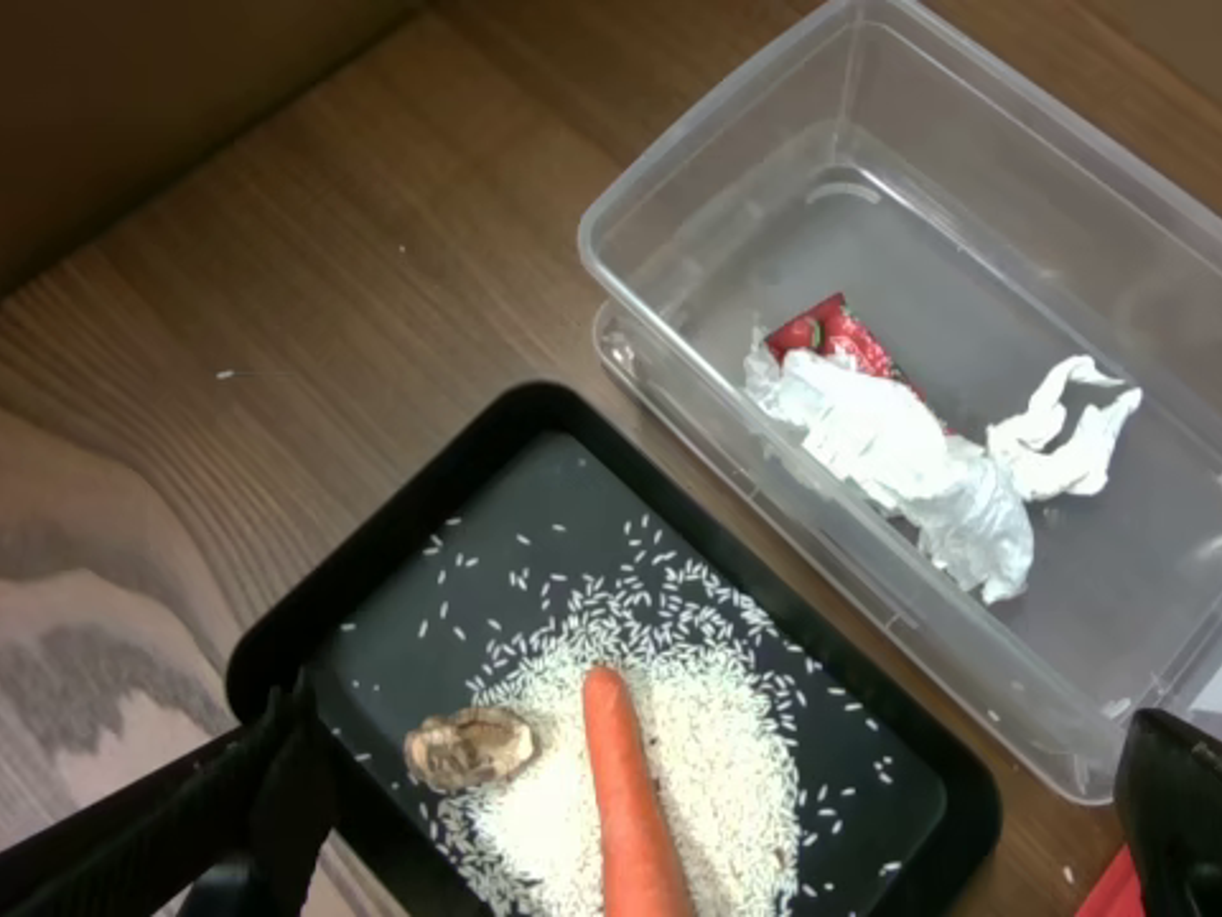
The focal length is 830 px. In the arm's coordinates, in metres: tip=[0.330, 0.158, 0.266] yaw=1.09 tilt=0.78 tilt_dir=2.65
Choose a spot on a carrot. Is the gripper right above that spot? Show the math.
Carrot: pixel (640, 849)
Where the gripper would land: (707, 738)
Error right in the image ≈ -0.025 m
Error up in the image ≈ -0.041 m
Image right, in the arm's axes = (cos(yaw), sin(yaw)) = (cos(1.09), sin(1.09)) = (0.462, 0.887)
Image up, in the arm's axes = (-sin(yaw), cos(yaw)) = (-0.887, 0.462)
Move = error right · image right + error up · image up = -0.025 · (0.462, 0.887) + (-0.041) · (-0.887, 0.462) = (0.025, -0.041) m
Target = tip + move = (0.330, 0.158) + (0.025, -0.041) = (0.355, 0.117) m
Distance to move = √(0.025² + (-0.041)²) = 0.048 m
Lined up (within 0.02 m)? 0.048 ≥ 0.02, so no
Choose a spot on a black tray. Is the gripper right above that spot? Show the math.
Black tray: pixel (538, 469)
Where the gripper would land: (707, 738)
Error right in the image ≈ -0.082 m
Error up in the image ≈ 0.120 m
Image right, in the arm's axes = (cos(yaw), sin(yaw)) = (cos(1.09), sin(1.09)) = (0.462, 0.887)
Image up, in the arm's axes = (-sin(yaw), cos(yaw)) = (-0.887, 0.462)
Move = error right · image right + error up · image up = -0.082 · (0.462, 0.887) + 0.120 · (-0.887, 0.462) = (-0.144, -0.017) m
Target = tip + move = (0.330, 0.158) + (-0.144, -0.017) = (0.186, 0.141) m
Distance to move = √((-0.144)² + (-0.017)²) = 0.145 m
Lined up (within 0.02 m)? 0.145 ≥ 0.02, so no
